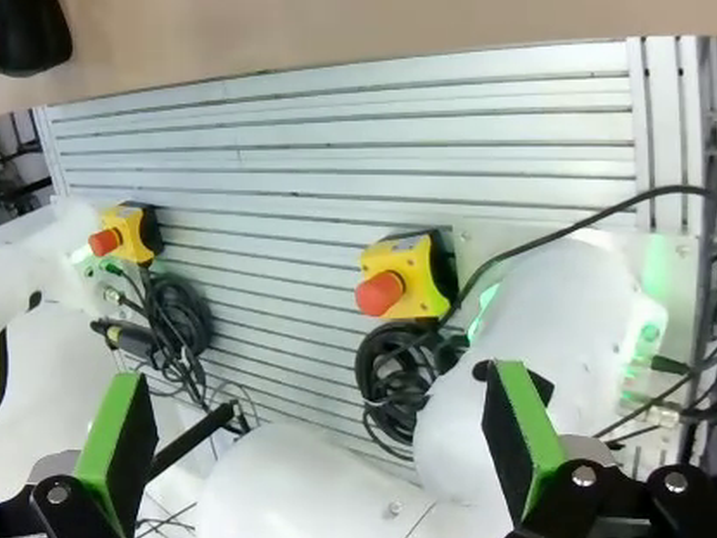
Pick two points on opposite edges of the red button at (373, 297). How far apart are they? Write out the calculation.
Physical size ≈ 4.9 cm
Edges: (361, 310), (396, 274)
Size in the image = √((396 - 361)² + (310 - 274)²) = 50 px
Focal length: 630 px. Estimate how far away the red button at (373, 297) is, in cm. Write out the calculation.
Depth = focal length × physical size / size in the image = 630 × 4.9 / 50 = 61.7 cm
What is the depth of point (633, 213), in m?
0.50
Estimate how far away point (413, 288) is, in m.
0.61
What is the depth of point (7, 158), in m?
2.77
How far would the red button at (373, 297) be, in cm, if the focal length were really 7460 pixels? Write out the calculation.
Depth = focal length × physical size / size in the image = 7460 × 4.9 / 50 = 731.1 cm
